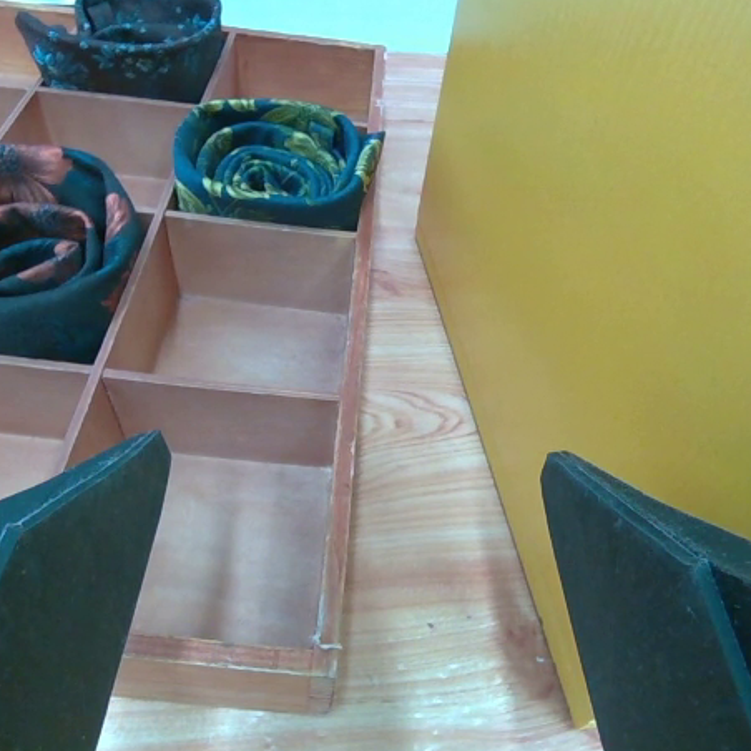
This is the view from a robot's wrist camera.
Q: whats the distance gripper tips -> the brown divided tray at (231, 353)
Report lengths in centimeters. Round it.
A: 15
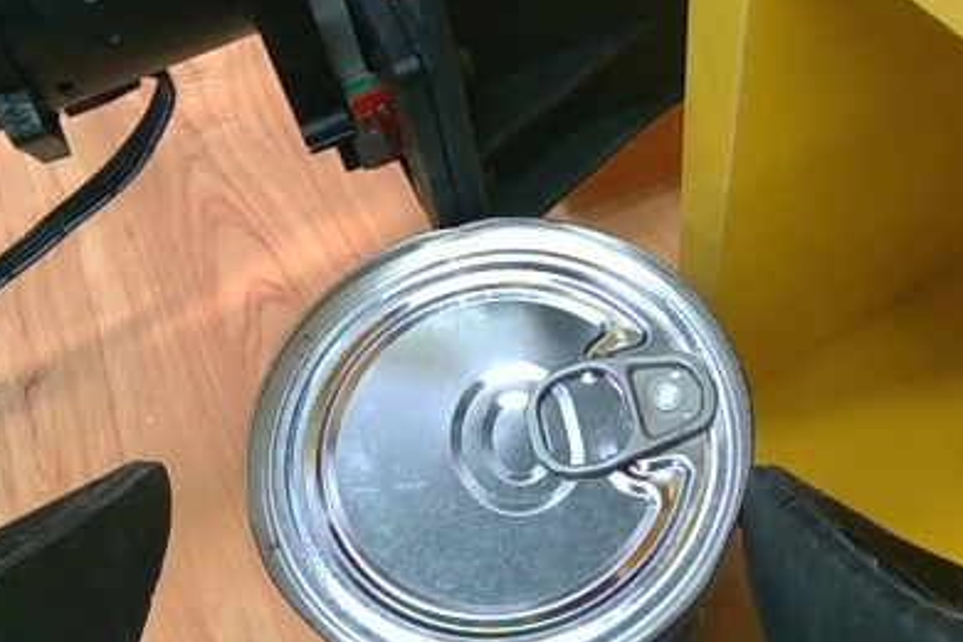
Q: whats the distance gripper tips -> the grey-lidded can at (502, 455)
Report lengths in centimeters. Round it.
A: 1
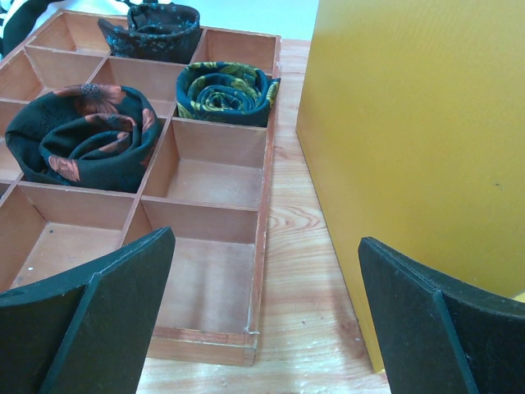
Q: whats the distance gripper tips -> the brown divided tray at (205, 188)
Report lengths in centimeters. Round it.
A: 15
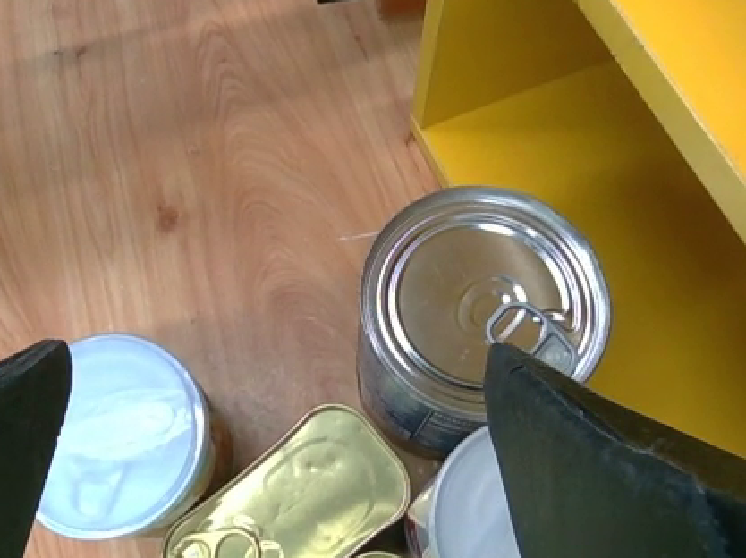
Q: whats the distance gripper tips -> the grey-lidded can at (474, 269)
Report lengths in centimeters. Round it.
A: 12
